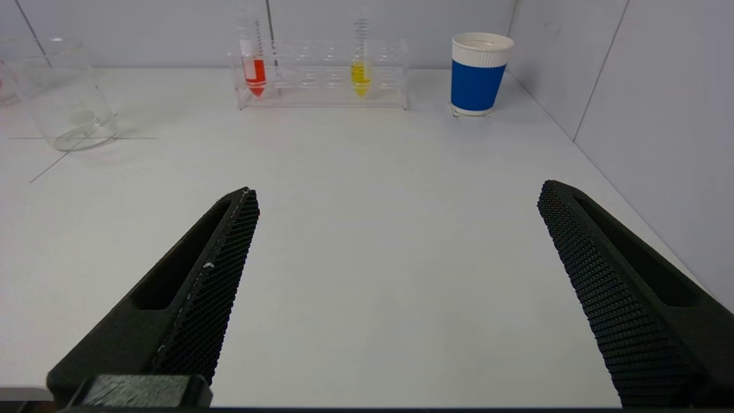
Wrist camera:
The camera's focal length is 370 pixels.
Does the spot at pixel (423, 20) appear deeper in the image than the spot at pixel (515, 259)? yes
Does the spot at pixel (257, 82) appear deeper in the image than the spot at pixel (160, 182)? yes
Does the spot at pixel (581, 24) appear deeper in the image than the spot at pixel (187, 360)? yes
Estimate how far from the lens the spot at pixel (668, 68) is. about 12.1 in
